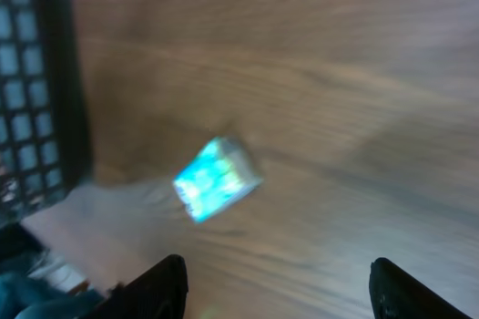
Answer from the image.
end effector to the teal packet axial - 147 millimeters
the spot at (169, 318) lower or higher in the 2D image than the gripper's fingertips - lower
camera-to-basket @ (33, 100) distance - 336 millimeters
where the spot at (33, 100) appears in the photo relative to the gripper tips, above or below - above
